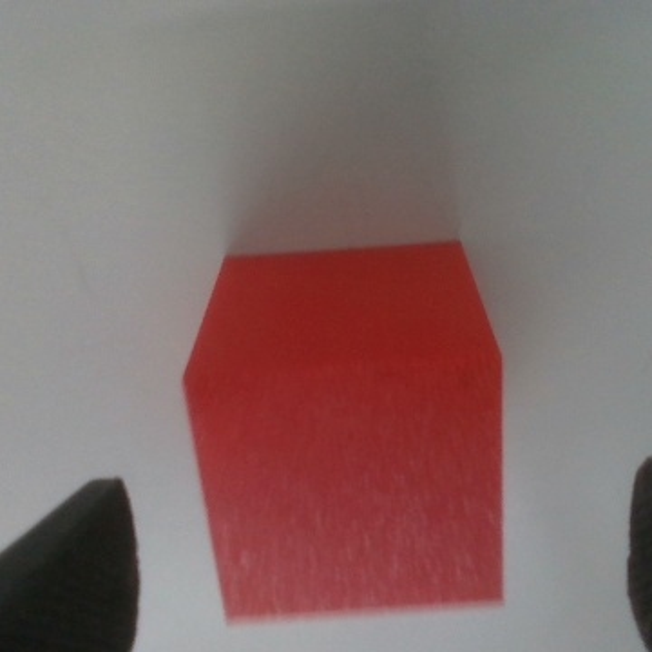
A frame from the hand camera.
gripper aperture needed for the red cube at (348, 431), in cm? 4.6 cm
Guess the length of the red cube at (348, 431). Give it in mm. 68 mm
